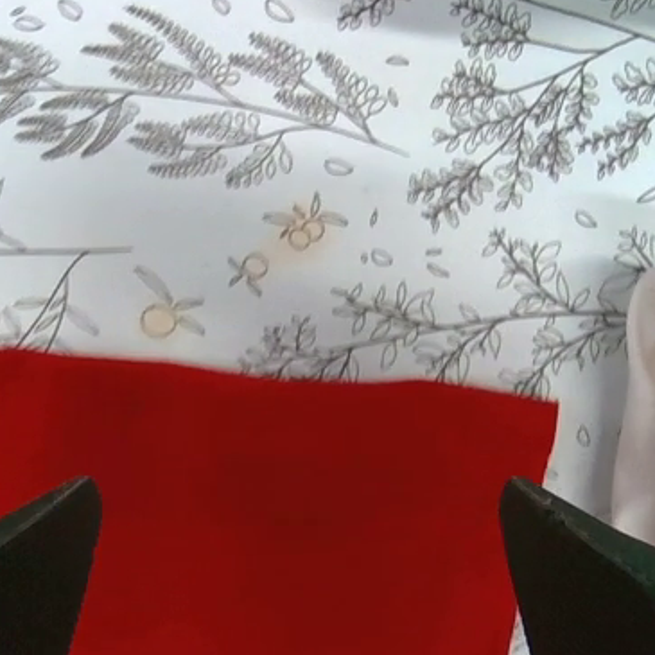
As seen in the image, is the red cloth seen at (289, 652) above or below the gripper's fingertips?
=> The red cloth seen at (289, 652) appears below the gripper's fingertips in the image.
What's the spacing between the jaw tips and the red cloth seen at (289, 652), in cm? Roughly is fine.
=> 7cm in a straight line.
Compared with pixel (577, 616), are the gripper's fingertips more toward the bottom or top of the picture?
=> The gripper's fingertips are nearer the top of the picture than pixel (577, 616).
